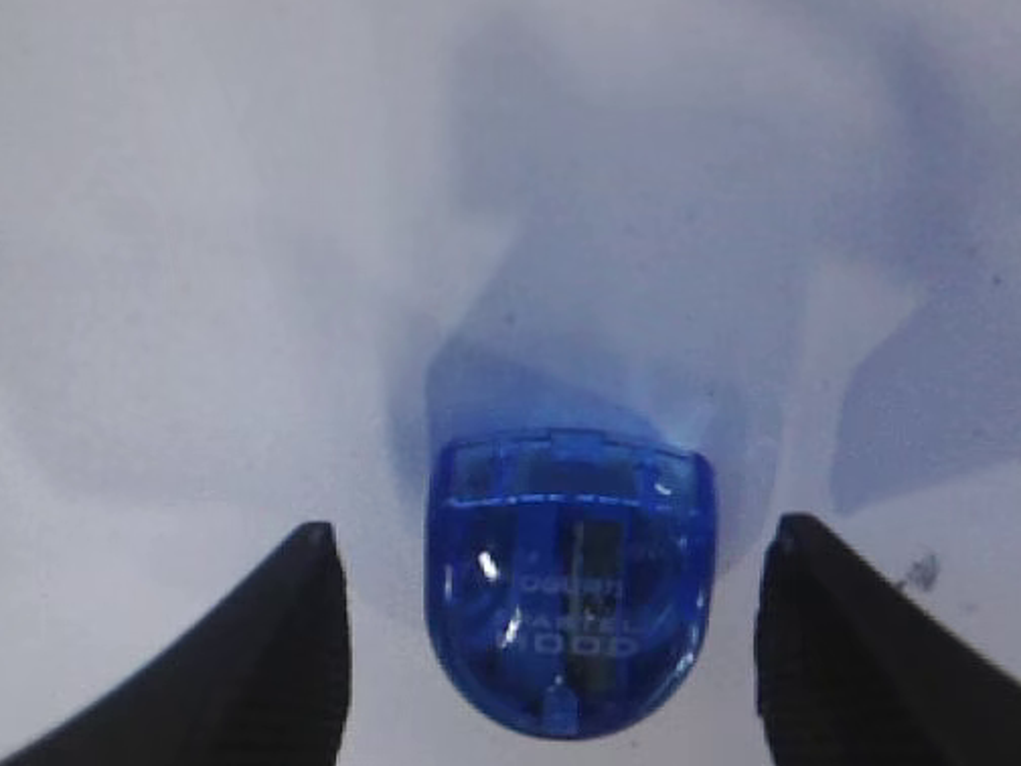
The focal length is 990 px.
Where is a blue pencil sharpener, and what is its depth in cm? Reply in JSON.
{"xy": [570, 582], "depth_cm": 12.4}
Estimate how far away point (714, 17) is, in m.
0.114
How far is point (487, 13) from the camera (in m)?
0.115
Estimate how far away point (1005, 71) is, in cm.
11.5
